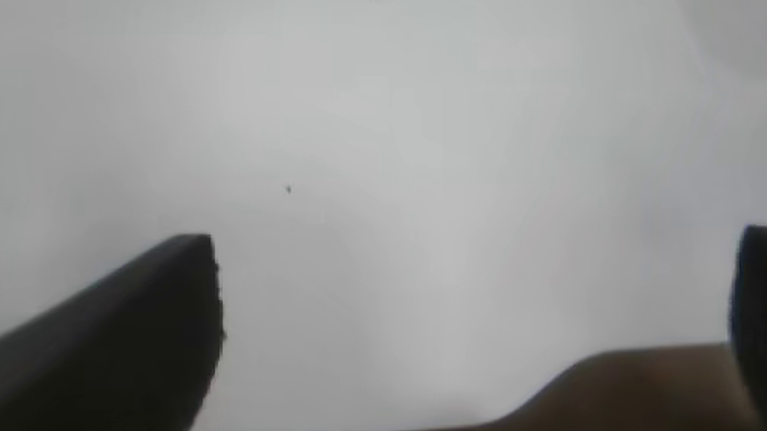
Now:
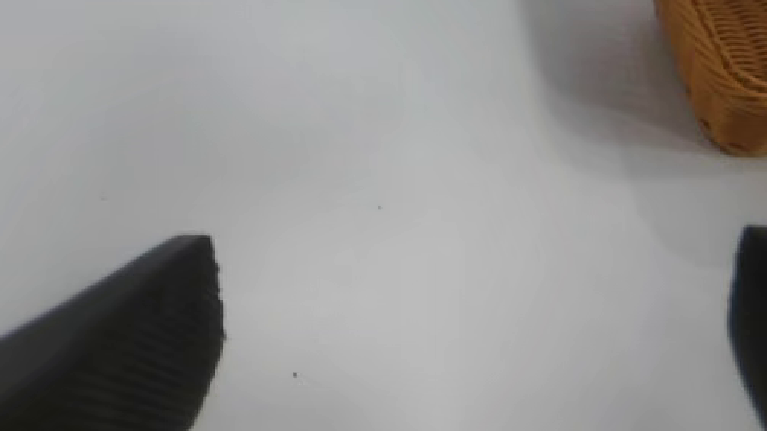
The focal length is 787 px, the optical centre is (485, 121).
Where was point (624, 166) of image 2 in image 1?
out of view
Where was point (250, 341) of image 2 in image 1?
[232, 145]
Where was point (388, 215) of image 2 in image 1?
out of view
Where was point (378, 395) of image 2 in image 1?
[376, 206]
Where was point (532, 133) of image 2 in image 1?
out of view
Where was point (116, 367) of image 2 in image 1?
on the gripper
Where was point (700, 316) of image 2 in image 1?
[737, 125]
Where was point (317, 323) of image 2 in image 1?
[307, 125]
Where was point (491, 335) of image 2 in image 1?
[501, 143]
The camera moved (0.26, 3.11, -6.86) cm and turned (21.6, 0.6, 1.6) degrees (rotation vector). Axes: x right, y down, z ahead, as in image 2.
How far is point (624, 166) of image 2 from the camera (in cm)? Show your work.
Match in image 1: out of view, so can't triangulate
Estimated depth ~ 45.5 cm
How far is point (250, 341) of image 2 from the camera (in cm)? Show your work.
Match in image 1: (232, 145)
Lens distortion: small
Corrected for the turn = (232, 145) rotated by (-21.6, -0.6, -1.6) degrees = (205, 470)
Disparity in y = 470 - 341 = 129 px
Pixels from centre = 470 - 121 = 349 px
Depth = (focal length * move down - pixels from centre * move ahead) / disparity = (787 * 3.11 - 349 * (-6.86)) / 129 = (2447.57 - (-2394.14)) / 129 = 4841.71 / 129 = 37.5 cm
